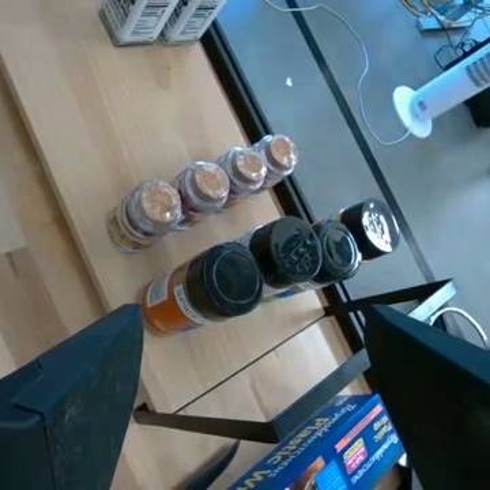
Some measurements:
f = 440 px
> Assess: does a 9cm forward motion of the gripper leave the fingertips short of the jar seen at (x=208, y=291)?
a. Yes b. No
a
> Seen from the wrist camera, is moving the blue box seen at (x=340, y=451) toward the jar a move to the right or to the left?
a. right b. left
b
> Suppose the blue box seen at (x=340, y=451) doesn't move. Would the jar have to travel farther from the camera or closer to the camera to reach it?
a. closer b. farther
b
